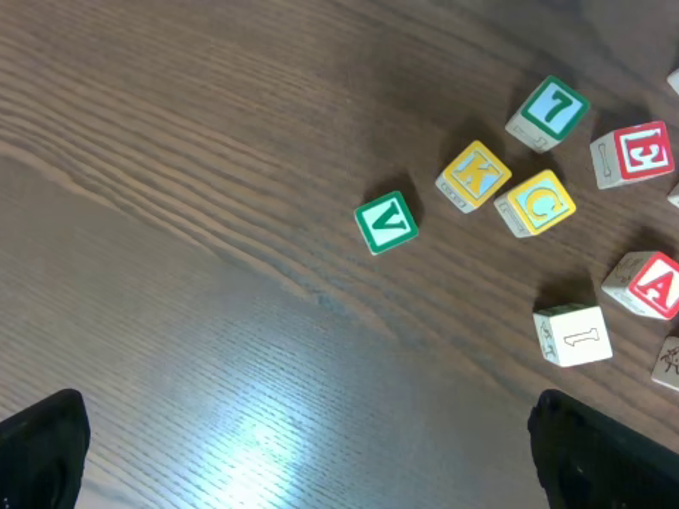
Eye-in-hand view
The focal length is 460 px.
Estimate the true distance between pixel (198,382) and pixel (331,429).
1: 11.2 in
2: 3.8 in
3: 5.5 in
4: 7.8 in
2: 3.8 in
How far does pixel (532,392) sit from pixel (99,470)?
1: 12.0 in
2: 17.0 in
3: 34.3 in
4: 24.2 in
1: 12.0 in
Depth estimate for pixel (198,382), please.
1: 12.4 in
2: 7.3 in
1: 12.4 in
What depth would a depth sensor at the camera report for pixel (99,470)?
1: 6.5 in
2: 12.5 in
2: 12.5 in
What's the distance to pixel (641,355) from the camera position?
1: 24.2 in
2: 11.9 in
2: 11.9 in
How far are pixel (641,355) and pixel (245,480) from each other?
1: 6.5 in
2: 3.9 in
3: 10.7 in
3: 10.7 in
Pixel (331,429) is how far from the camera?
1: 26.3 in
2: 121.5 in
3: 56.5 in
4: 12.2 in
4: 12.2 in
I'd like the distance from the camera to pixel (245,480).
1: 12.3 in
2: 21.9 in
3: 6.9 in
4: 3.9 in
1: 12.3 in
